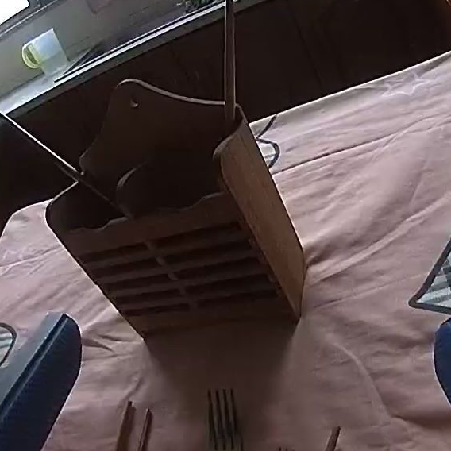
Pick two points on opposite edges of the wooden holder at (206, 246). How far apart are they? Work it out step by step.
True size ≈ 18.7 cm
Edge pixels: (113, 93), (214, 322)
Size in the image = sqrt((214 - 113)^2 + (322 - 93)^2) = 250 px
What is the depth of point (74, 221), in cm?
34.9
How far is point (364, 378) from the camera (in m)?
0.278
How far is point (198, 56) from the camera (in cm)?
139.3
